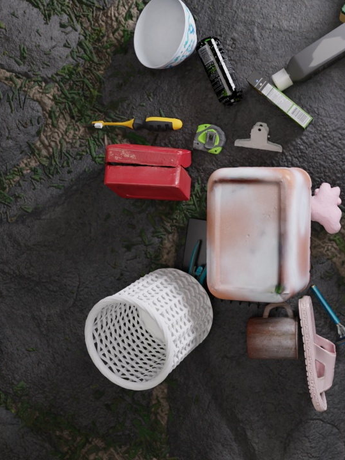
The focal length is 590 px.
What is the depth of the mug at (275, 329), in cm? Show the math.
Opposite edges: (272, 303), (272, 359)
Real size across the line of sight ≈ 11.8 cm
Size in the image = 359 - 303 = 56 px
Depth = focal length · real size / size in the image = 590 · 11.8 / 56 = 124.3 cm
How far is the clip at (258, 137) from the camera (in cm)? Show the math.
Opposite edges: (234, 141), (282, 148)
Real size across the line of sight ≈ 10.1 cm
Size in the image = √((282 - 234)² + (148 - 141)²) = 49 px
Depth = focal length · real size / size in the image = 590 · 10.1 / 49 = 121.6 cm
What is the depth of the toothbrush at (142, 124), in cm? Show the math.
Opposite edges: (91, 123), (183, 124)
Real size across the line of sight ≈ 19.3 cm
Size in the image = √((183 - 91)² + (124 - 123)²) = 92 px
Depth = focal length · real size / size in the image = 590 · 19.3 / 92 = 123.8 cm
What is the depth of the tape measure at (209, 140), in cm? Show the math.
Opposite edges: (194, 134), (225, 142)
Real size across the line of sight ≈ 6.5 cm
Size in the image = √((225 - 194)² + (142 - 134)²) = 32 px
Depth = focal length · real size / size in the image = 590 · 6.5 / 32 = 119.8 cm
